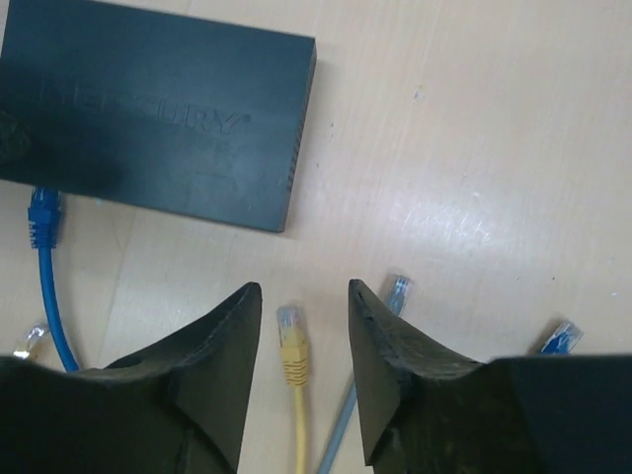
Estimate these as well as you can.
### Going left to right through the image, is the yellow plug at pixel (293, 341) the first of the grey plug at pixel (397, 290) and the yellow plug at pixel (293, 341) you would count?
yes

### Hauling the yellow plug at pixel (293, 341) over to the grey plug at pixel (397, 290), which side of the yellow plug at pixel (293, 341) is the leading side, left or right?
right

